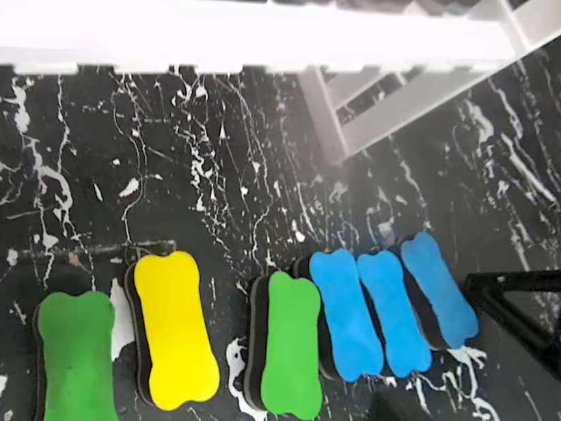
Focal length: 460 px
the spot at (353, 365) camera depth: 30.0 centimetres
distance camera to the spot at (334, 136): 35.3 centimetres
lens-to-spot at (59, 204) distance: 24.0 centimetres
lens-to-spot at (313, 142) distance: 36.4 centimetres
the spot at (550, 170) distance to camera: 52.9 centimetres
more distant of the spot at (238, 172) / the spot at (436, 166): the spot at (436, 166)
